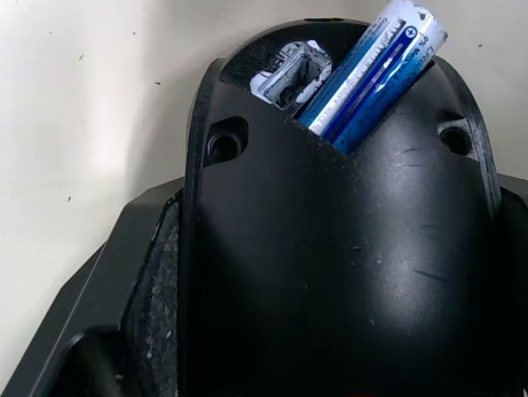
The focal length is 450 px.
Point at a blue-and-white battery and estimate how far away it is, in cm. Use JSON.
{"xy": [375, 71], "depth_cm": 8.1}
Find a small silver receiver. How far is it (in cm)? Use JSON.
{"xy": [291, 74], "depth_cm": 8.6}
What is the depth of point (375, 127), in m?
0.083
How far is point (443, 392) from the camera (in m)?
0.070
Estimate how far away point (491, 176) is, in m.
0.082
